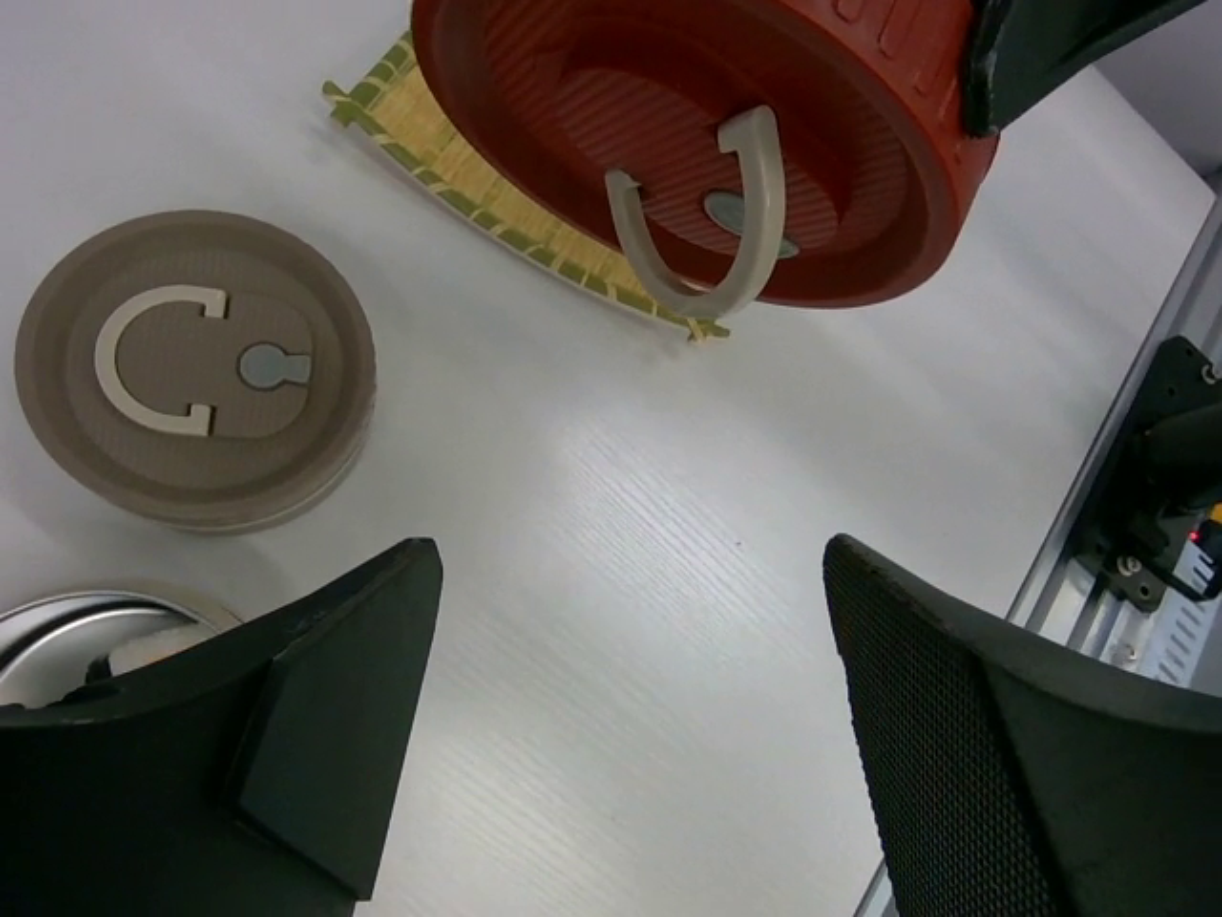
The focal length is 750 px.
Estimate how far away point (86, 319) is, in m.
0.256
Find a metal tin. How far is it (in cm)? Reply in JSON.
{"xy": [58, 635], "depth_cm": 27.2}
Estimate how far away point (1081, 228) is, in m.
0.524
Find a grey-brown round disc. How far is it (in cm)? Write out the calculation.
Position in the image: (197, 348)
Endpoints: (195, 213), (195, 528)
Apparent span = 528 - 213 = 315 px
True span ~ 11.5 cm
Depth = focal length * true span / apparent span = 750 * 11.5 / 315 = 27.4 cm
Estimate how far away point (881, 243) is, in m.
0.153
